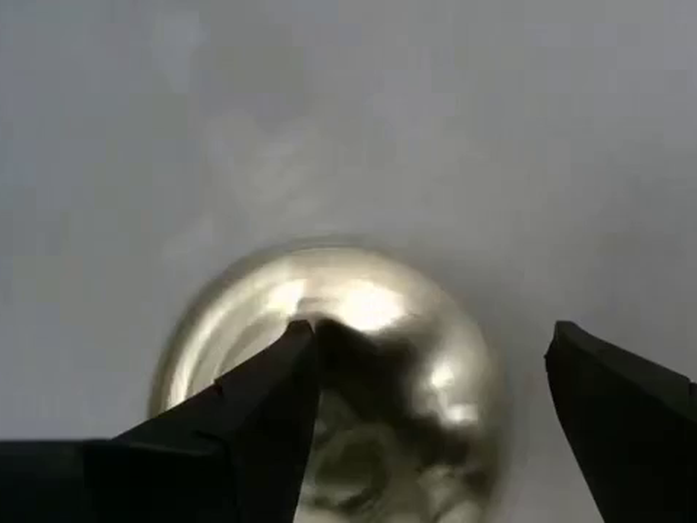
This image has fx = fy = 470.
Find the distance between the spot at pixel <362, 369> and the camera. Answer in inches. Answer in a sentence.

From where the picture was taken, the spot at pixel <362, 369> is about 6.4 in away.

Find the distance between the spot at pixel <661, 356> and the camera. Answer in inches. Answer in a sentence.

From where the picture was taken, the spot at pixel <661, 356> is about 5.5 in away.

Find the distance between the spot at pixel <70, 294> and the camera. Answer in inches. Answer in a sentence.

From where the picture was taken, the spot at pixel <70, 294> is about 8.1 in away.

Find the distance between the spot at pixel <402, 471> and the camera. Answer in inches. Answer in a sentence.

From where the picture was taken, the spot at pixel <402, 471> is about 6.1 in away.

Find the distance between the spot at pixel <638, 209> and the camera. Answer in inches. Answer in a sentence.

From where the picture was taken, the spot at pixel <638, 209> is about 5.8 in away.

